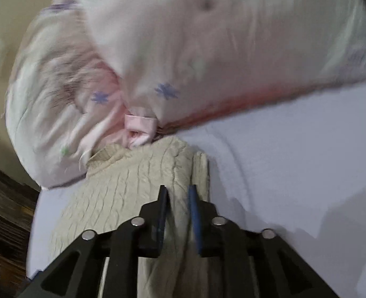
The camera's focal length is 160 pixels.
> Determine whether the point at 104,59 is positioned farther from the camera than the pillows at 205,56.
Yes
> What is the distance between the camera and the point at 97,94?
~212 mm
> Kindly provide the distance between the point at 175,216 and the pillows at 205,56.
~139 mm
> Checking: how far is the point at 175,216 from my camera right now?
~109 mm
> How much is the distance from the point at 97,94 to the point at 309,146?
~278 mm
> What is the distance between the camera and the point at 41,124?
~215 mm
